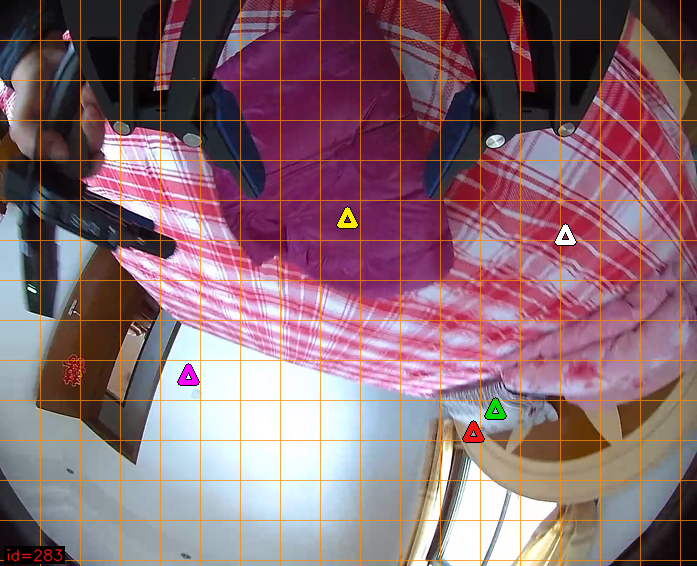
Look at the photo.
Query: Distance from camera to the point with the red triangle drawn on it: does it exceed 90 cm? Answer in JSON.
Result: {"answer": true}
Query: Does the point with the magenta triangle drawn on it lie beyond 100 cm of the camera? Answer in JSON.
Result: {"answer": true}
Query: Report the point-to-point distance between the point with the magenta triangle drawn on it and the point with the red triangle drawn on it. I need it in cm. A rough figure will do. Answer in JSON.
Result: {"answer_cm": 231}
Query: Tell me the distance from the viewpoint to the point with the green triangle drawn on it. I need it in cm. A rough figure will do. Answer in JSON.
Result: {"answer_cm": 79}
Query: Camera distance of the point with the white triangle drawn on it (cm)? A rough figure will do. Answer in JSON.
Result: {"answer_cm": 25}
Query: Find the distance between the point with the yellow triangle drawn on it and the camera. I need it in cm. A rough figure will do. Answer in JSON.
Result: {"answer_cm": 24}
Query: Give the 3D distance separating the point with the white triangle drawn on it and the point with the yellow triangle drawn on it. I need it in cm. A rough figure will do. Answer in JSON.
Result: {"answer_cm": 27}
